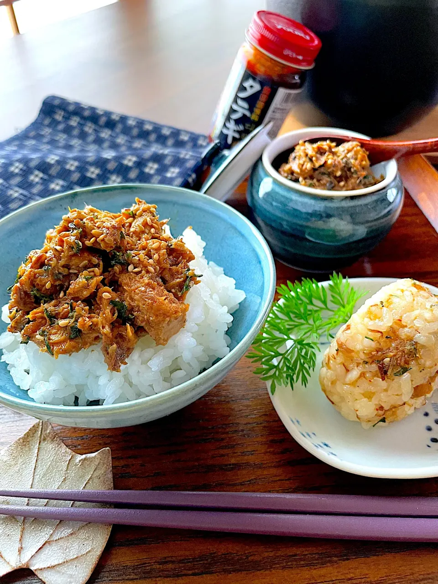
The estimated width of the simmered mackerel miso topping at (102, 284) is 3.5 inches.
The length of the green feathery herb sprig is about 2.7 inches.
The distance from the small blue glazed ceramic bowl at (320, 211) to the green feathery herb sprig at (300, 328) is 2.7 inches.
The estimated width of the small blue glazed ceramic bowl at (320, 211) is 3.3 inches.
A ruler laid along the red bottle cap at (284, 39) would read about 1.7 inches.
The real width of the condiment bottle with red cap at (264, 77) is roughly 1.7 inches.
